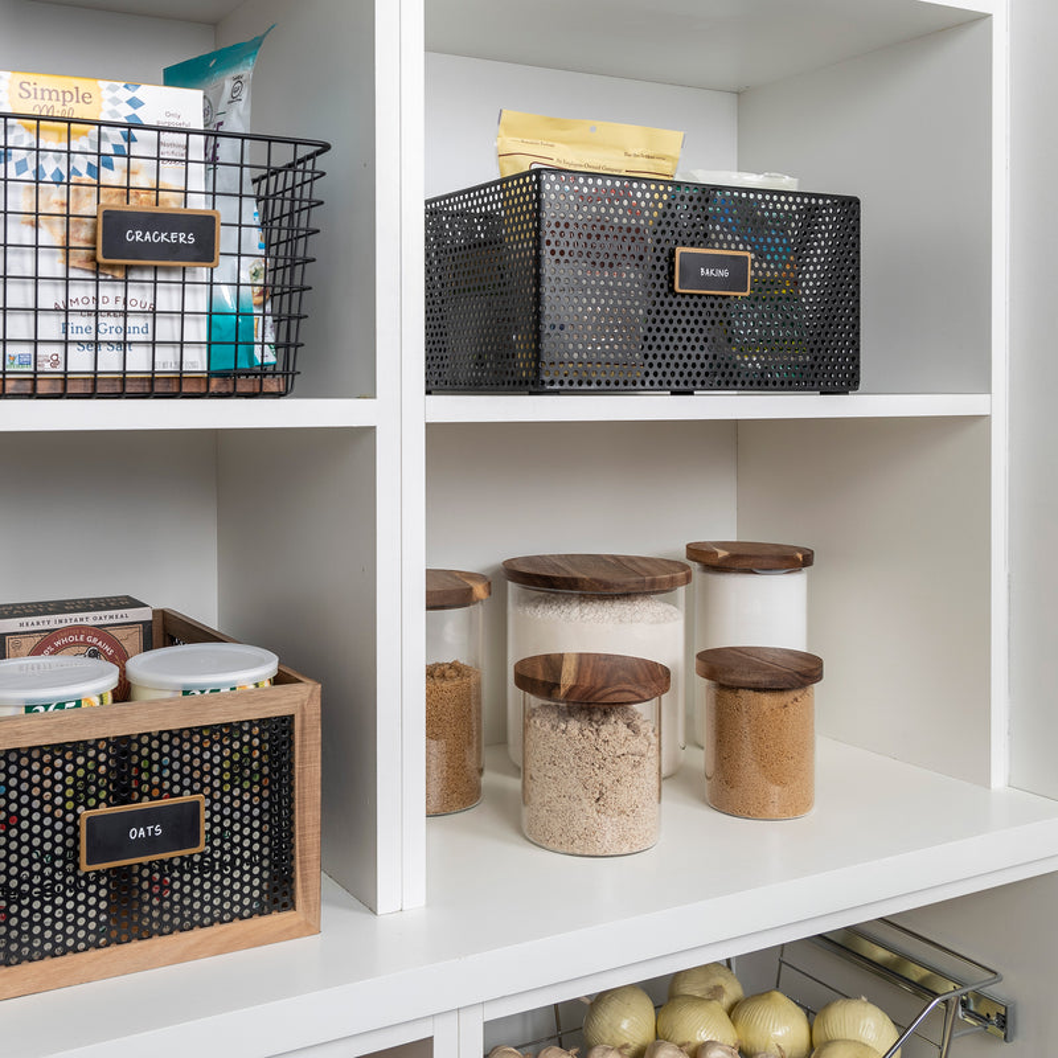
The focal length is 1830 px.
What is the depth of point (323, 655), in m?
1.18
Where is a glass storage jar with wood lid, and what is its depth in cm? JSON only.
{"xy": [452, 691], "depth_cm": 129.9}
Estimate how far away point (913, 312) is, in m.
1.38
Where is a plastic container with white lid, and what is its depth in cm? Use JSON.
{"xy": [199, 669], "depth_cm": 108.5}
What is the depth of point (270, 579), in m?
1.25
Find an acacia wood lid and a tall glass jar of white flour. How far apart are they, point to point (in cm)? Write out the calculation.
Acacia wood lid: pixel (598, 573), depth: about 136.5 cm
Tall glass jar of white flour: pixel (599, 623), depth: about 135.0 cm
Difference in the image plane: about 3.7 cm
Depth difference = 136.5 - 135.0 = 1.5 cm
Distance = sqrt(difference in the image plane^2 + depth difference^2) = sqrt(3.7^2 + 1.5^2) = 4.0 cm
